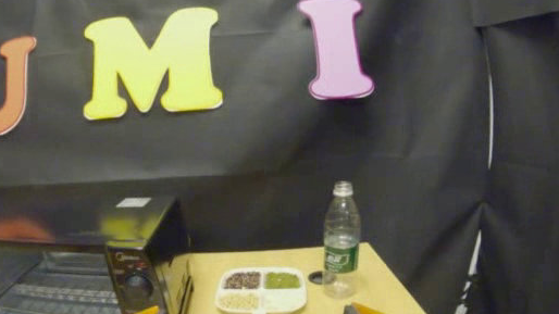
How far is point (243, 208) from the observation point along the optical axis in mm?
848

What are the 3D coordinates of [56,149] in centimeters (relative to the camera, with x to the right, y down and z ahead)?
(-58.0, -3.0, 78.0)

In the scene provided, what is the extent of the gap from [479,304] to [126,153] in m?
1.112

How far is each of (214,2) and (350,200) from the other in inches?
24.91

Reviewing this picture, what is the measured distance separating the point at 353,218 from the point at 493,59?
647 mm

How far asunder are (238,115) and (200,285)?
1.452ft

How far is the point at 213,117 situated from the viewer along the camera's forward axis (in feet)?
2.683

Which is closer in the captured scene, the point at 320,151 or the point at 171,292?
the point at 171,292

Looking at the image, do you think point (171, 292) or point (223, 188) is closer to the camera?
point (171, 292)

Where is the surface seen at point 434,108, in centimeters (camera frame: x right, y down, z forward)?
(40.2, -14.6, 83.7)

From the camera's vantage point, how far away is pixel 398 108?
840 mm

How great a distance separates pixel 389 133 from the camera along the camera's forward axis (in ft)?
2.769

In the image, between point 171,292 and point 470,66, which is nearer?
point 171,292

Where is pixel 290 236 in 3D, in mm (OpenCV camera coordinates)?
(31, 226, 863)

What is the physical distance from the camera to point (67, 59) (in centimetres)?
75.7

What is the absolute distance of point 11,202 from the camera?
0.752 metres

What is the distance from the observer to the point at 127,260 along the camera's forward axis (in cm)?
38.3

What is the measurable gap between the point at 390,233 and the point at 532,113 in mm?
508

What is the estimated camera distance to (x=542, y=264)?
0.619 m

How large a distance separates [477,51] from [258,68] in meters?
0.605

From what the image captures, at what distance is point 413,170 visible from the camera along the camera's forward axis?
2.797ft
